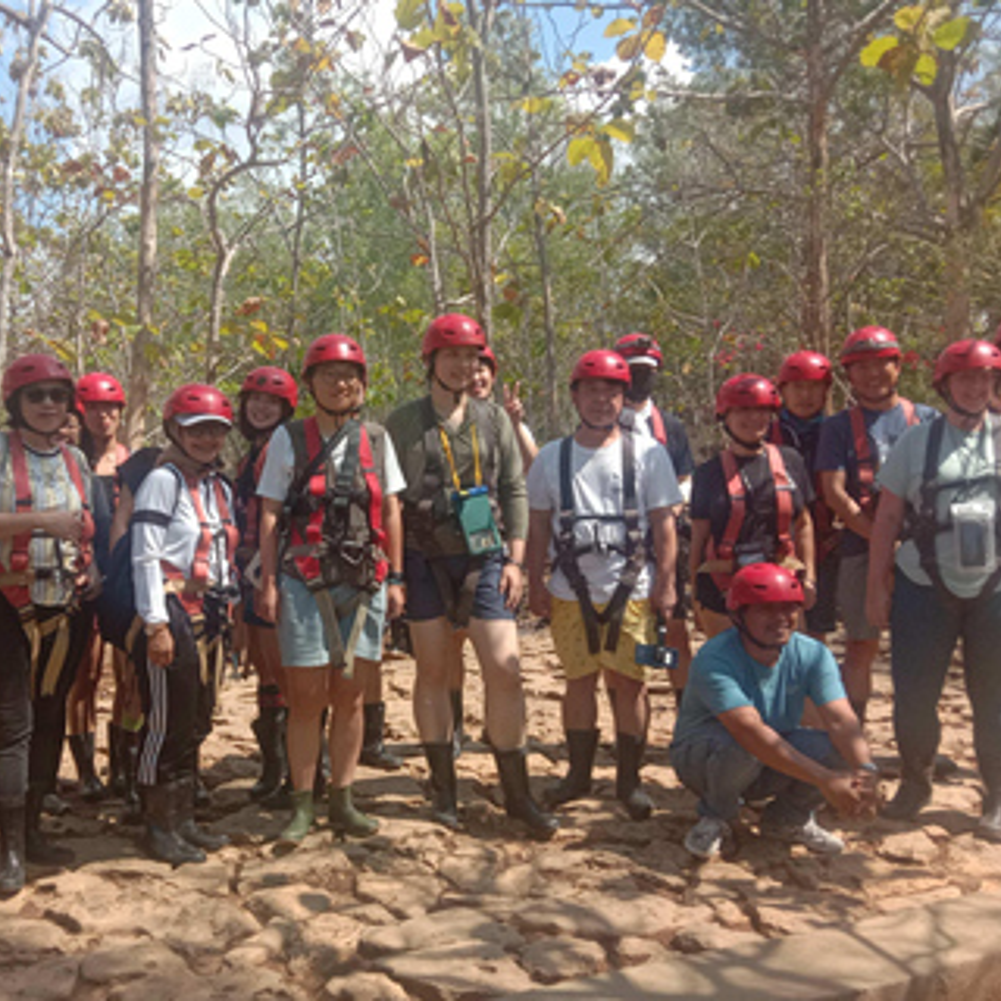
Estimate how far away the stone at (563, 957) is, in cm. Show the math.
Opposite edges: (522, 965), (603, 948)
Physical size ≈ 28.1 cm
Size in pixels = √((603 - 522)² + (965 - 948)²) = 83 px
Focal length ≈ 1070 px
Depth = focal length × physical size / size in pixels = 1070 × 28.1 / 83 = 362.3 cm
